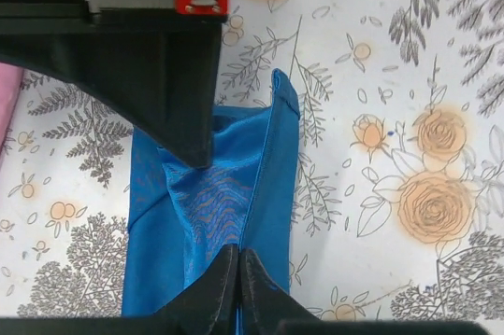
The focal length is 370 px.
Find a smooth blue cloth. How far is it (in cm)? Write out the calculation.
Pixel: (188, 212)
Edge pixels: (130, 188), (292, 198)
Span in the image = √((292 - 130)² + (198 - 188)²) = 162 px
Physical span ≈ 9.4 cm
Depth = focal length · physical span / span in the image = 370 · 9.4 / 162 = 21.5 cm
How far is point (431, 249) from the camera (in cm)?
20.3
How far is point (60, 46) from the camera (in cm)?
13.7
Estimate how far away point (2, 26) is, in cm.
12.1
